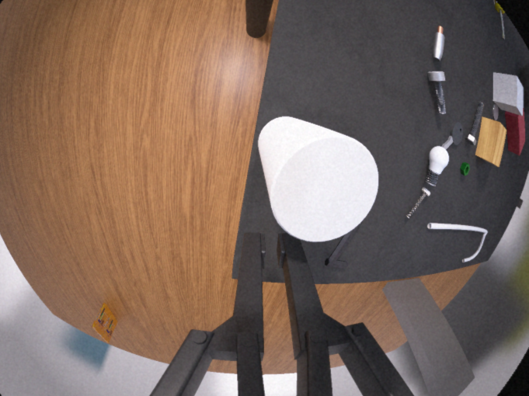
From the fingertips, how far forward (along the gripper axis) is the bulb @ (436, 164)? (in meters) The bulb @ (436, 164) is 0.031 meters ahead.
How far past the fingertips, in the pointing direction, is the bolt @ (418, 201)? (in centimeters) Estimated 4.0 centimeters.
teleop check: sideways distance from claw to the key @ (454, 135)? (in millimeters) Close to 181 millimeters to the right.
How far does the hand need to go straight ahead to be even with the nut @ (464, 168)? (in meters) Something like 0.041 meters.
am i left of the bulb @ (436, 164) yes
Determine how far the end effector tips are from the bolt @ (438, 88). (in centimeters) I'd put it at 17.7 centimeters.
